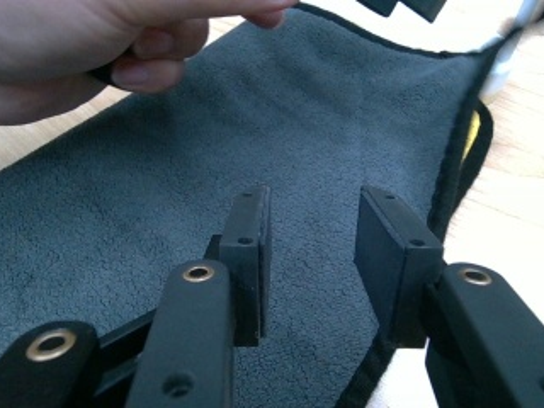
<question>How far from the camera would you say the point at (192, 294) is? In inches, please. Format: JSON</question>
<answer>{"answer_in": 2.5}</answer>
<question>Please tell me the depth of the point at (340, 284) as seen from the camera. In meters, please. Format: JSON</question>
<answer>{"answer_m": 0.155}</answer>
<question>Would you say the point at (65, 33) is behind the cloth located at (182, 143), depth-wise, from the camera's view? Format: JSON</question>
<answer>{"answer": false}</answer>
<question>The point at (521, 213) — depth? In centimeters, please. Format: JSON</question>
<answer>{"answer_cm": 18.0}</answer>
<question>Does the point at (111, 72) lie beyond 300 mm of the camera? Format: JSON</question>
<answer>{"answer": false}</answer>
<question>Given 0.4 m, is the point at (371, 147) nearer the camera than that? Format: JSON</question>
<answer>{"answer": true}</answer>
